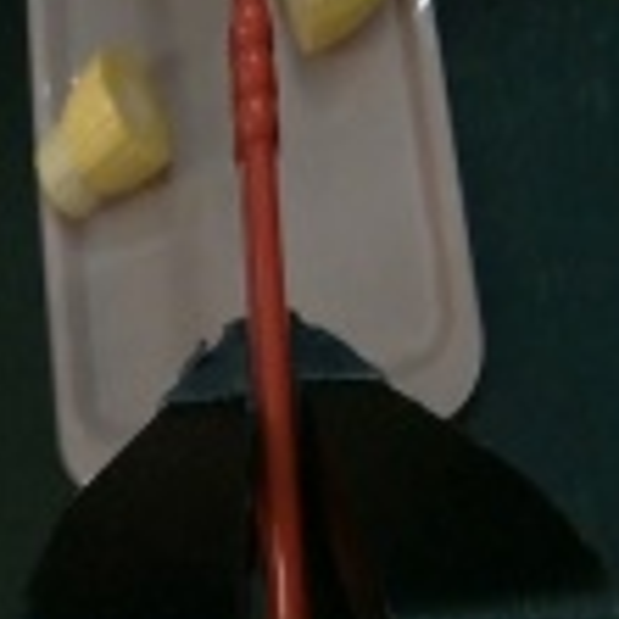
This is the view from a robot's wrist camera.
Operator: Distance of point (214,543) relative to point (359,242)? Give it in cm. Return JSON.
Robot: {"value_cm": 22.0}
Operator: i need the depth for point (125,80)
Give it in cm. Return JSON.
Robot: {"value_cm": 29.7}
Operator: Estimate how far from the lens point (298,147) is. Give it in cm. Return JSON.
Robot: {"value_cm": 31.0}
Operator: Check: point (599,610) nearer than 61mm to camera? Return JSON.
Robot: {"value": false}
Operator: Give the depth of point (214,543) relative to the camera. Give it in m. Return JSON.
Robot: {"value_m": 0.084}
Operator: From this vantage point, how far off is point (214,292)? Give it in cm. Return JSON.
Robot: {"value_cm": 30.4}
